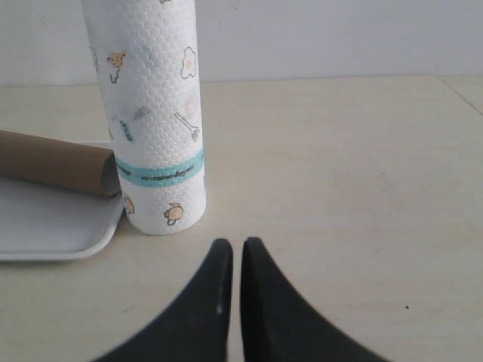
by how far is the paper towel roll at (143,39) above or below the gripper axis in the wrist cam image

6.3 centimetres up

Advance the TCP 10 centimetres along its approach direction: would it remain short of the paper towel roll at (143,39)? (yes/no)

yes

teleop check: sideways distance from claw to the paper towel roll at (143,39)?

6.5 centimetres to the left

